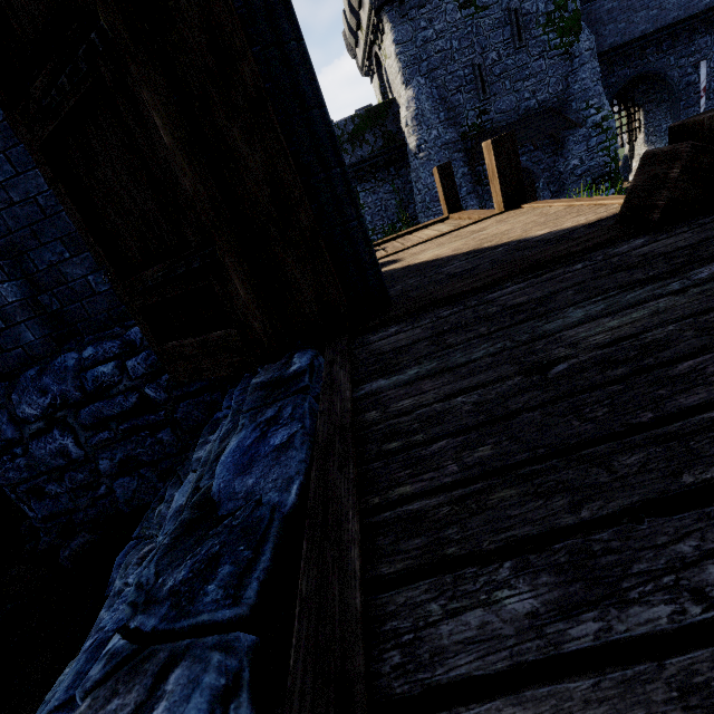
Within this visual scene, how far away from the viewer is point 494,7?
18.6 metres

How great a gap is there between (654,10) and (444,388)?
109 ft

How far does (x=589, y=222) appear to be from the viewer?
10.1 ft

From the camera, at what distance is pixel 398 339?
7.21 ft

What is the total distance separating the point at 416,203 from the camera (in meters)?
23.1

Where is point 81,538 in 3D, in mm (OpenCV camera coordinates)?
(-2413, 1591, 3133)

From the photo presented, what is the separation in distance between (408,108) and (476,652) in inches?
952

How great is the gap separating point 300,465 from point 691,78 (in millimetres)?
35580

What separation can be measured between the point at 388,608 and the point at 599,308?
1.58m

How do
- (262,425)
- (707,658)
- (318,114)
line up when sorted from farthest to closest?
(318,114)
(262,425)
(707,658)

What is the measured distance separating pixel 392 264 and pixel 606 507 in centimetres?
407

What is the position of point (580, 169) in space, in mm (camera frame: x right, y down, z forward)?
(13138, -11041, 20969)

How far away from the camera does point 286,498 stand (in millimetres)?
1329

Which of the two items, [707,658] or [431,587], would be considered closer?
[707,658]

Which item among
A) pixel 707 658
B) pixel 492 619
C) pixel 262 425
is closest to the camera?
pixel 707 658

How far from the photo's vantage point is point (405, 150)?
23.2 meters

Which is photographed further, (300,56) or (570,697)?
(300,56)

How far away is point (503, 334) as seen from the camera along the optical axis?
1.77 meters

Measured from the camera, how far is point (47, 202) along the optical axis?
10.6 feet

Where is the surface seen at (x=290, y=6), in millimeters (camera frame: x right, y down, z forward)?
(-393, -2075, 2111)

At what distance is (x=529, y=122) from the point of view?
20.2m

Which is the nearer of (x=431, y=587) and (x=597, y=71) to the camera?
(x=431, y=587)

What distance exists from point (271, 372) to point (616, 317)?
189cm
